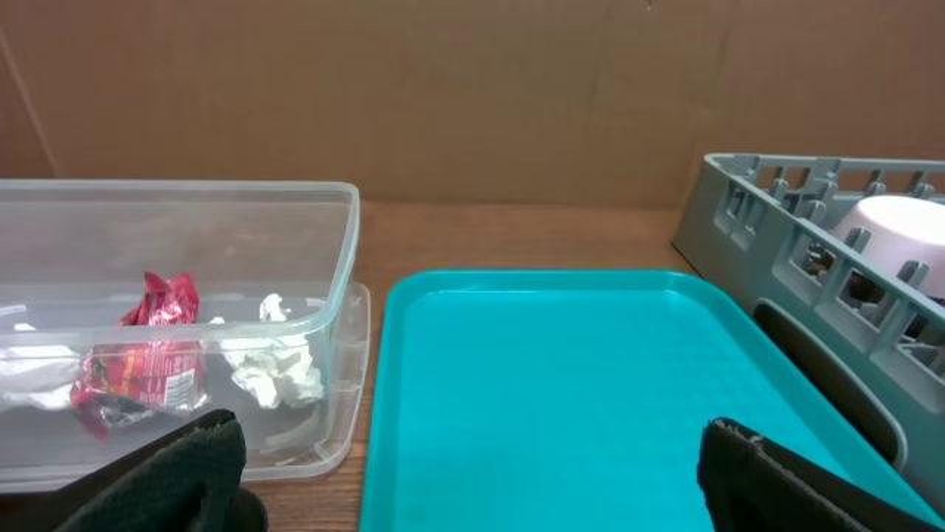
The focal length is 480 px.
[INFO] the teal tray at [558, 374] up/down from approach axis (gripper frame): Down 0.15 m.
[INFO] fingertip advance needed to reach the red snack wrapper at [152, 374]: 0.14 m.
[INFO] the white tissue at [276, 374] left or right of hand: Left.
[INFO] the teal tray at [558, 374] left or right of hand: Right.
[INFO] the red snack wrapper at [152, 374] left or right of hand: Left.
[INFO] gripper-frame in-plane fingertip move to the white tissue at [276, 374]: Left 0.11 m and down 0.10 m.
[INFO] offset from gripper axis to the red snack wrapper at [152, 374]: Left 0.18 m and down 0.10 m.
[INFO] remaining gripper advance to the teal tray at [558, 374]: 0.21 m.
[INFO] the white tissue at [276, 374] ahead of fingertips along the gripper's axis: 0.14 m.
